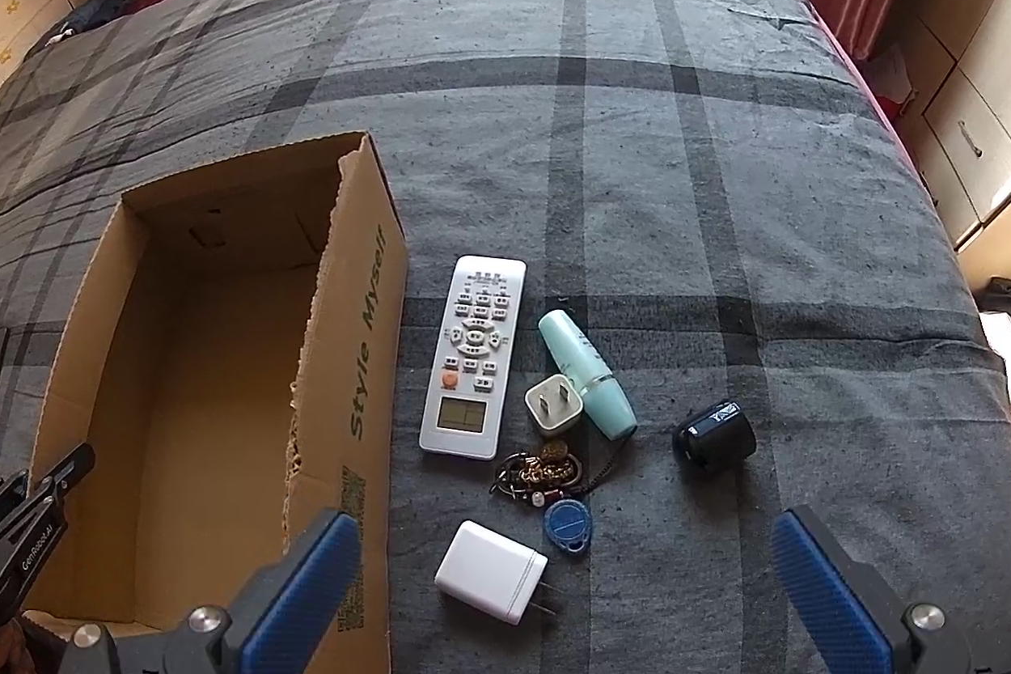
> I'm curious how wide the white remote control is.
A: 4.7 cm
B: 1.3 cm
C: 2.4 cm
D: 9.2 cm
A
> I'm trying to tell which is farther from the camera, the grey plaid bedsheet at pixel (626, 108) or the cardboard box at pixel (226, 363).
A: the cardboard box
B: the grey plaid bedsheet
B
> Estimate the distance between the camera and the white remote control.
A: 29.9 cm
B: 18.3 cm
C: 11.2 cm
A
